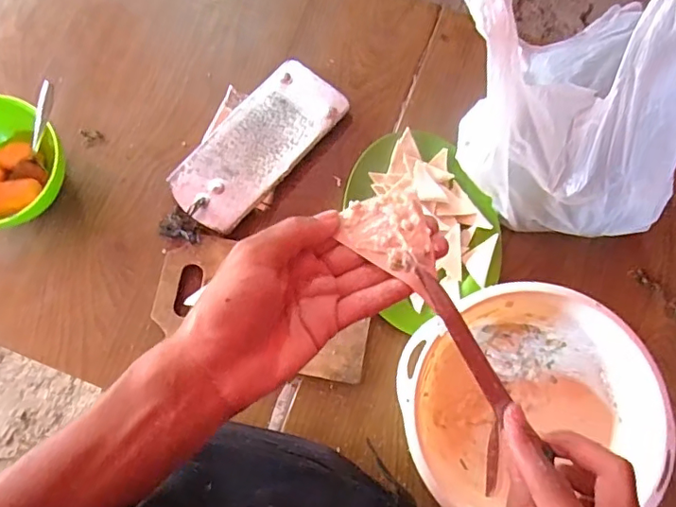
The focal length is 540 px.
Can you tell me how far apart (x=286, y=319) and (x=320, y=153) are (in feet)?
1.341

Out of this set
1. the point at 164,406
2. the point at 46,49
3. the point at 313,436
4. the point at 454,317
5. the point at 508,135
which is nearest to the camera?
the point at 164,406

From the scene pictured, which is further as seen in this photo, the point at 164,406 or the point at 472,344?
the point at 472,344

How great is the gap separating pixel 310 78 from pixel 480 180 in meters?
0.249

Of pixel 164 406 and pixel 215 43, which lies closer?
pixel 164 406

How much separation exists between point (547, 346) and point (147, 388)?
0.489 m

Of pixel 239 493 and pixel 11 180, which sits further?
pixel 11 180

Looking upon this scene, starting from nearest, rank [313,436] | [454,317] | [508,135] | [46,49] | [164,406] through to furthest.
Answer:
[164,406]
[454,317]
[508,135]
[313,436]
[46,49]

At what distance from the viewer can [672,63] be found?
455mm

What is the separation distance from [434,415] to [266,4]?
0.566 m

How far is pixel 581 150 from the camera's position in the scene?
0.520 metres

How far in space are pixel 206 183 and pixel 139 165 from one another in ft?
0.329

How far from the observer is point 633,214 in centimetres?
57.6

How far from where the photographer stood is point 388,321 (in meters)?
0.630

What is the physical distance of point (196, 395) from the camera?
27.0 centimetres

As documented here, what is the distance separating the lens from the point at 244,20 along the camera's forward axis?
0.711m

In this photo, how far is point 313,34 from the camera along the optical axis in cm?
70.8

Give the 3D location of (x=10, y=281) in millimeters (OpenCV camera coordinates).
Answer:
(-395, 34, 626)

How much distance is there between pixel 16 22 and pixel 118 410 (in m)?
0.661

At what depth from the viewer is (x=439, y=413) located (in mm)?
610

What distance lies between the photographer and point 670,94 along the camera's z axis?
1.556ft

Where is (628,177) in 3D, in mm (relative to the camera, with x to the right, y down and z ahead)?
(282, -74, 542)

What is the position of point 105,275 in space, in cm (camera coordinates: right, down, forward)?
(-28.4, 2.7, 63.8)
